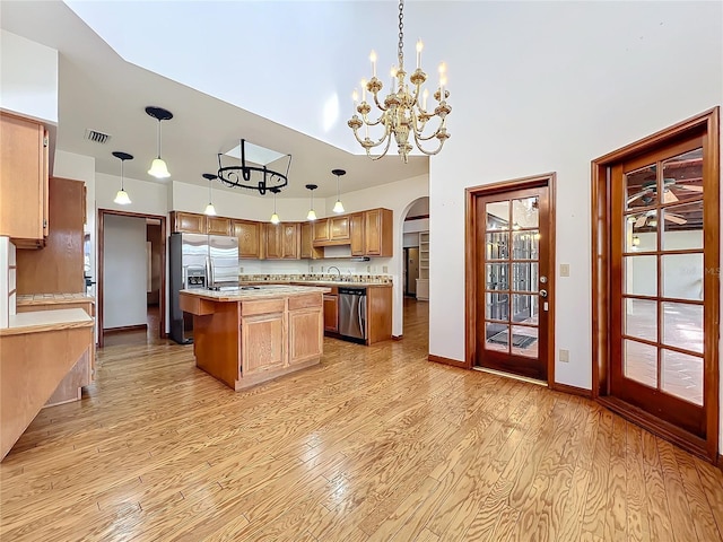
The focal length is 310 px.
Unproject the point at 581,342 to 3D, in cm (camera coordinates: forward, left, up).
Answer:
(281, -198, -65)

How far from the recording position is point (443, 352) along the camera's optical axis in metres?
3.75

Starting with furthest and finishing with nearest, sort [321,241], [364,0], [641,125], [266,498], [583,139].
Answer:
[321,241]
[364,0]
[583,139]
[641,125]
[266,498]

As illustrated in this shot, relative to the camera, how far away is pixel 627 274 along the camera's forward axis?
255cm

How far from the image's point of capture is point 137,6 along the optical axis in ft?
7.09

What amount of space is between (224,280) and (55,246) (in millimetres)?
2295

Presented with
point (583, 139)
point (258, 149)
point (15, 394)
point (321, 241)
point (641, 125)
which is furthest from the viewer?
point (321, 241)

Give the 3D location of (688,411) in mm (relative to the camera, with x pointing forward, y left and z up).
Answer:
(2072, -2173, -934)

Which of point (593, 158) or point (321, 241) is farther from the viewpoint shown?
point (321, 241)

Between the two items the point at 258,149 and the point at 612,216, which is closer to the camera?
the point at 612,216

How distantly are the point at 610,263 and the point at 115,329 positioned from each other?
7474 mm

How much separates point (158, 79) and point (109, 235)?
485cm

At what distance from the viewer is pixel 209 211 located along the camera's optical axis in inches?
160

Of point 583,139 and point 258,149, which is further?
point 258,149

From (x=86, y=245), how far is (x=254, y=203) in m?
2.75

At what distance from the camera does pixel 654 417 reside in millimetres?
2273

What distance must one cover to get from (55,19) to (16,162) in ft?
2.96

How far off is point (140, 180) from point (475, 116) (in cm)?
517

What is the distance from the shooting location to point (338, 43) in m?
3.48

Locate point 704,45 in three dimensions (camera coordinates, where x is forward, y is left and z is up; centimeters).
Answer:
(192, -210, 138)

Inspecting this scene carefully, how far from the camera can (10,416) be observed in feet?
6.13

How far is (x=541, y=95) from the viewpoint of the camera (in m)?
2.96

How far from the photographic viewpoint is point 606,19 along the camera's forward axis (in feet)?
8.17
